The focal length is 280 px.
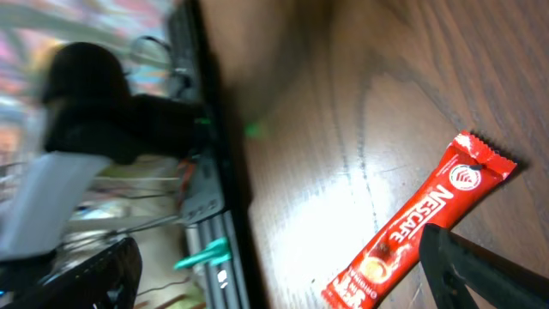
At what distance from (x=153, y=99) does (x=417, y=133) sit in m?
0.237

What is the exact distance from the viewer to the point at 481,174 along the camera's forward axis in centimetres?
16.1

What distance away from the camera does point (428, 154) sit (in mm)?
184

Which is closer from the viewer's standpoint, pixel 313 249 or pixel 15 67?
pixel 313 249

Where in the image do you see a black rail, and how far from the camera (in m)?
(230, 172), 0.300 m

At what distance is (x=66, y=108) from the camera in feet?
0.692

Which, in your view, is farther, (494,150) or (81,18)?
(81,18)

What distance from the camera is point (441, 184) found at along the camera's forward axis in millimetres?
174

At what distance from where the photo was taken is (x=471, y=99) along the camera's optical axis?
0.172 m

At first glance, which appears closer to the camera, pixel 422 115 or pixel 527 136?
pixel 527 136

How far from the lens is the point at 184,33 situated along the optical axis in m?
0.367

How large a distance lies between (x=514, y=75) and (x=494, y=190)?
0.068 m

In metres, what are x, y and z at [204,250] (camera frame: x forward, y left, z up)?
(0.277, 0.067, -0.096)

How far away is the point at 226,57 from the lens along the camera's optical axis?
0.339 metres

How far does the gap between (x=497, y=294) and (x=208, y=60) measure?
0.357 m

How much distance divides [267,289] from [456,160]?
19.2cm

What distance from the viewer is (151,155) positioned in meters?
0.264

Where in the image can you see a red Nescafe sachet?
[420, 224]

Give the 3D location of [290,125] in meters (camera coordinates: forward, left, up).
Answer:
(0.262, -0.017, 0.026)
